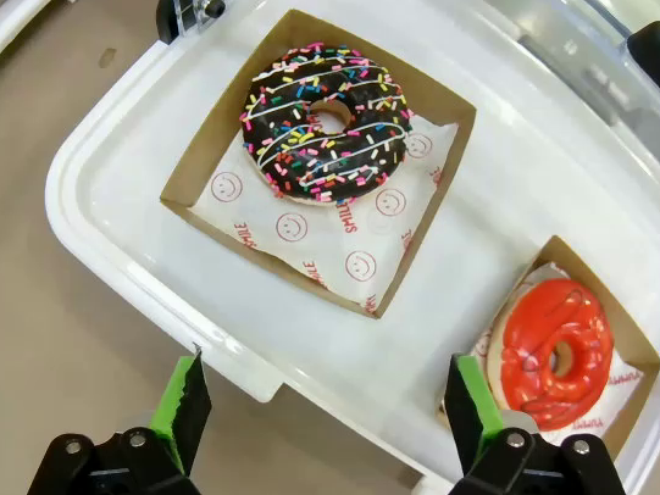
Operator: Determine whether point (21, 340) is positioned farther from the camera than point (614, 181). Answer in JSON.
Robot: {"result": false}
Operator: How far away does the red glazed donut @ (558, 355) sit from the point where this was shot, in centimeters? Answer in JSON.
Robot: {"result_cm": 24.5}
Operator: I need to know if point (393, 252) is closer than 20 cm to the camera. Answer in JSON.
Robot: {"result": false}
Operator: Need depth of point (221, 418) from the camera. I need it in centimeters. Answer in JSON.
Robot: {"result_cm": 23.3}
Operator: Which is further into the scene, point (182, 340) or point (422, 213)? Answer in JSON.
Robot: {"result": "point (422, 213)"}
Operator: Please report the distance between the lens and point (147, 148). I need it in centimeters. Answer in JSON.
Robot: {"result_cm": 23.9}
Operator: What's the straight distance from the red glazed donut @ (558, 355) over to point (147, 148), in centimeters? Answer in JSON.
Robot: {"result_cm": 27.9}
